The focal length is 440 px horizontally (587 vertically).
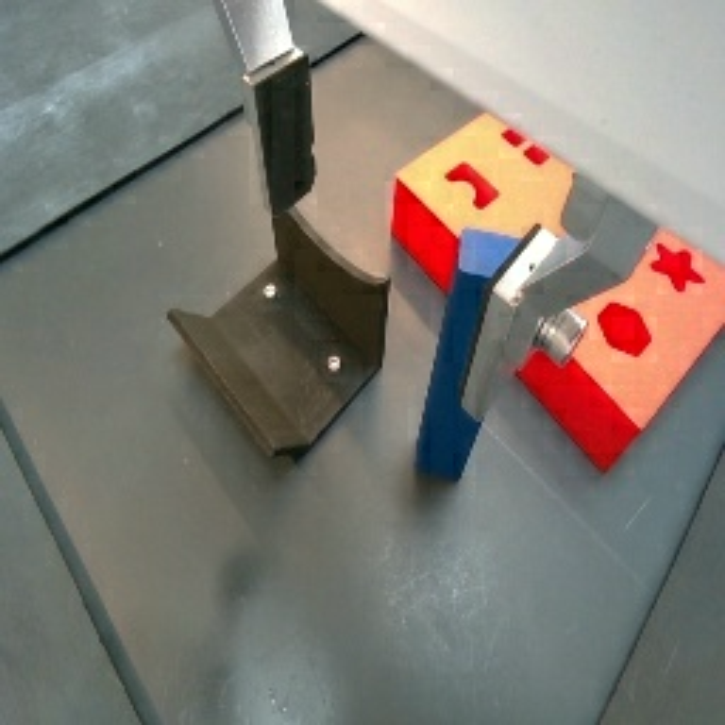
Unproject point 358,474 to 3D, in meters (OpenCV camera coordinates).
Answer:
(0.003, 0.058, 0.305)

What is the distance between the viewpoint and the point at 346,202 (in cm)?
42.7

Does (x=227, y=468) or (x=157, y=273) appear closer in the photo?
(x=227, y=468)

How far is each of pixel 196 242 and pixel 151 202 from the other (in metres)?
0.065

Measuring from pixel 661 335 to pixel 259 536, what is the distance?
0.288m

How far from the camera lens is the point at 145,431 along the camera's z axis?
0.317m

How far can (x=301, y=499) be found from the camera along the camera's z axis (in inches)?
11.70

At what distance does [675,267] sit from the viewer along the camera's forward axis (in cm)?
32.8

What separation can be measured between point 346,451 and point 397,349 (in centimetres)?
7.8

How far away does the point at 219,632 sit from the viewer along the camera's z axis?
0.261 m

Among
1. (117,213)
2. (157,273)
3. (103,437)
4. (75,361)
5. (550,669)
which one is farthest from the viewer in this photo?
(117,213)

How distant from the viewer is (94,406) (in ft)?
1.067

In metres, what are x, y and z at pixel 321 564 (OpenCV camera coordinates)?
(-0.021, 0.096, 0.279)

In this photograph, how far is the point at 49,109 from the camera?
15.74 inches

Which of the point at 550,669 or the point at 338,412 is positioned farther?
the point at 338,412

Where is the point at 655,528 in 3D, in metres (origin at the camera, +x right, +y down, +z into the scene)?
(0.200, 0.083, 0.291)

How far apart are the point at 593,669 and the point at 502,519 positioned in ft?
0.258

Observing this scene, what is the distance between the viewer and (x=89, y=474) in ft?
0.993

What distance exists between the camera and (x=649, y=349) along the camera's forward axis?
293mm

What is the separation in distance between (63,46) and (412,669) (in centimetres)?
48.8

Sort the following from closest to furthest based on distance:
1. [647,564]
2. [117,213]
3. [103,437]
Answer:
1. [647,564]
2. [103,437]
3. [117,213]

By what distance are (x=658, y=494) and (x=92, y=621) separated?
37.2cm

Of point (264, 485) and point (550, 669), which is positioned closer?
point (550, 669)
